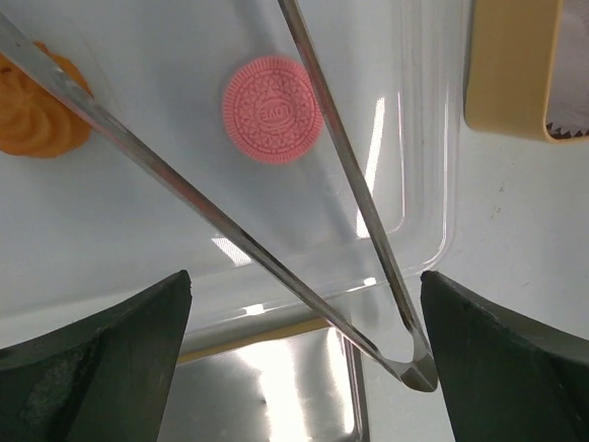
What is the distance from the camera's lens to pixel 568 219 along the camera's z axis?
0.799 ft

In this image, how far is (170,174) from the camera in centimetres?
17.7

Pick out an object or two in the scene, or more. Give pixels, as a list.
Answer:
- clear plastic tray [407,43]

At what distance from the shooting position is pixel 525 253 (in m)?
0.245

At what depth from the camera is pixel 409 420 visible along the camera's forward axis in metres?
0.270

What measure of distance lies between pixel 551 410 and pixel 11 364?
0.299 ft

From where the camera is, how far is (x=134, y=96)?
0.164m

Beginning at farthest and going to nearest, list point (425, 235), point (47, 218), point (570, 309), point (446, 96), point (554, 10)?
point (570, 309) > point (425, 235) > point (446, 96) > point (47, 218) > point (554, 10)

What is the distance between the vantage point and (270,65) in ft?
0.550

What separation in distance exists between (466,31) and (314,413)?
230 mm

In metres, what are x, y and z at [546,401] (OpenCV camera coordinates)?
(0.045, 0.032, 0.067)

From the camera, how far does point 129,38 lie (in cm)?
15.7

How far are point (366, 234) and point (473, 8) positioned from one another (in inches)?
4.72

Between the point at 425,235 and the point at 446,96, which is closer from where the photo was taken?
the point at 446,96

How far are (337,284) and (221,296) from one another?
6.3cm

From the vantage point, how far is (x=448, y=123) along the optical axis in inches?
7.93

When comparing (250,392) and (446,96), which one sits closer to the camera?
(446,96)

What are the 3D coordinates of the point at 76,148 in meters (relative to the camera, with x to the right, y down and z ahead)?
(-0.089, -0.030, 0.164)
